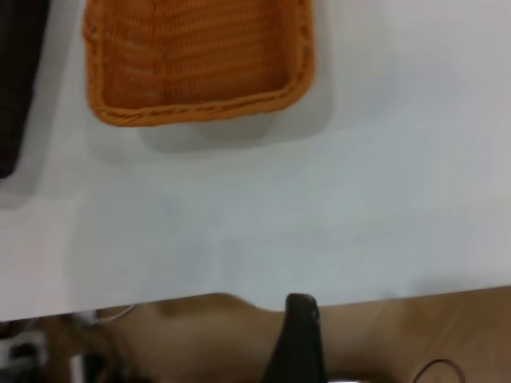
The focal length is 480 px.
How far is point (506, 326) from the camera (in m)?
1.113
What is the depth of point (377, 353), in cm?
117.1
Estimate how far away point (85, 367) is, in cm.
132.0
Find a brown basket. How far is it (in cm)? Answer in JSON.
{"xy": [196, 60], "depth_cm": 50.3}
